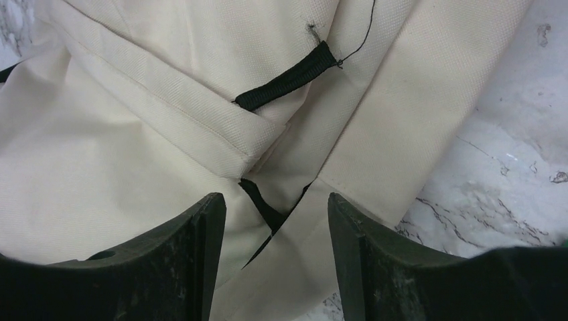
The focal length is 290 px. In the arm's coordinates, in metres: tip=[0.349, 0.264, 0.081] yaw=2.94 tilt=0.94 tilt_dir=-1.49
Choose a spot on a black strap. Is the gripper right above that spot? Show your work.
Black strap: pixel (320, 60)
Where the gripper would land: (287, 195)
Error right in the image ≈ 0.028 m
Error up in the image ≈ 0.062 m
Image right, in the arm's axes = (cos(yaw), sin(yaw)) = (cos(2.94), sin(2.94)) = (-0.980, 0.200)
Image up, in the arm's axes = (-sin(yaw), cos(yaw)) = (-0.200, -0.980)
Move = error right · image right + error up · image up = 0.028 · (-0.980, 0.200) + 0.062 · (-0.200, -0.980) = (-0.040, -0.055) m
Target = tip + move = (0.349, 0.264) + (-0.040, -0.055) = (0.309, 0.209) m
Length of the move = √((-0.040)² + (-0.055)²) = 0.068 m
Lined up (within 0.02 m)? 0.068 ≥ 0.02, so no
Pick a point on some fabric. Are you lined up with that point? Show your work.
Fabric: pixel (128, 138)
Where the gripper would land: (287, 195)
Error right in the image ≈ -0.114 m
Error up in the image ≈ 0.036 m
Image right, in the arm's axes = (cos(yaw), sin(yaw)) = (cos(2.94), sin(2.94)) = (-0.980, 0.200)
Image up, in the arm's axes = (-sin(yaw), cos(yaw)) = (-0.200, -0.980)
Move = error right · image right + error up · image up = -0.114 · (-0.980, 0.200) + 0.036 · (-0.200, -0.980) = (0.105, -0.058) m
Target = tip + move = (0.349, 0.264) + (0.105, -0.058) = (0.454, 0.206) m
Length of the move = √(0.105² + (-0.058)²) = 0.120 m
Lined up (within 0.02 m)? 0.120 ≥ 0.02, so no
